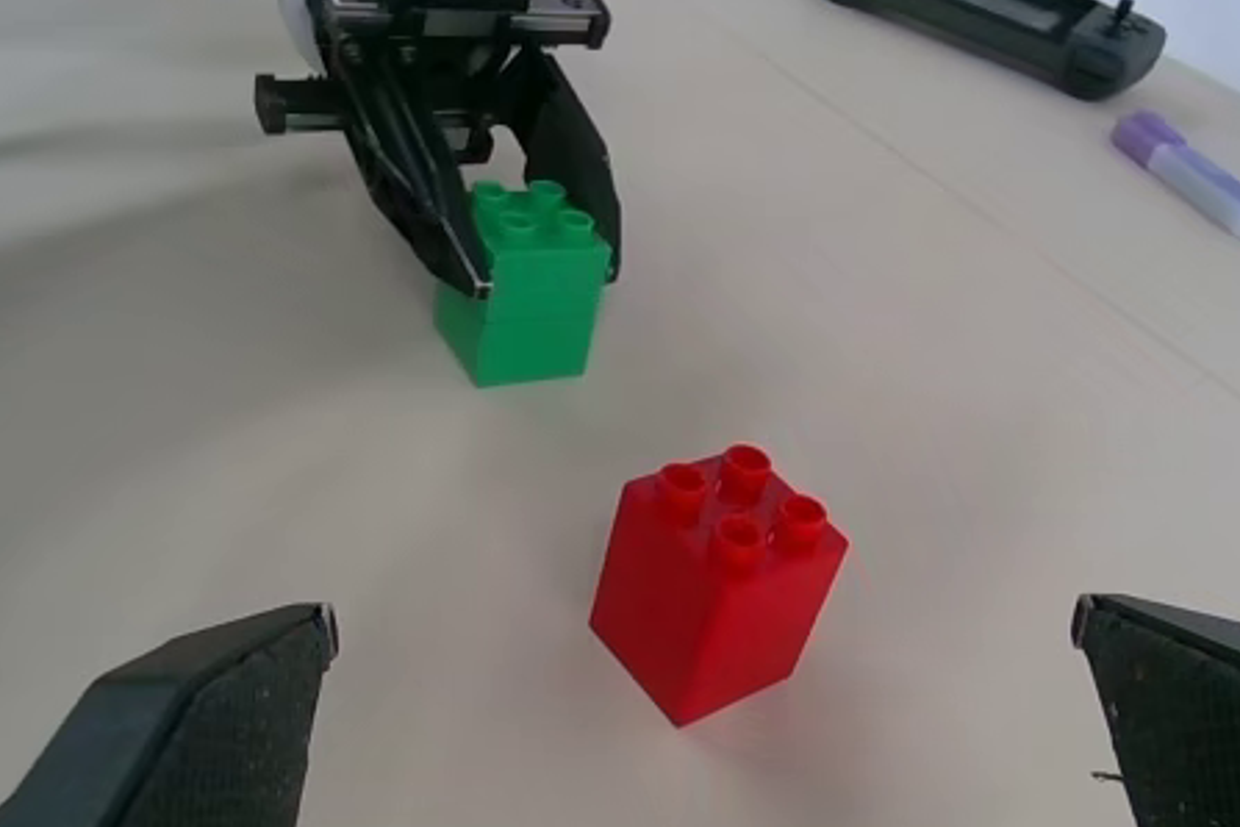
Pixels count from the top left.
**I'd like to know which is nearer the camera: the green cube located at (531, 331) or the red cube located at (722, 559). Answer in JSON.**
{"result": "red cube"}

**Before I do anything, I need to know how wide the red cube located at (722, 559) is. I need it in meters. Answer in JSON.**
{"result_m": 0.049}

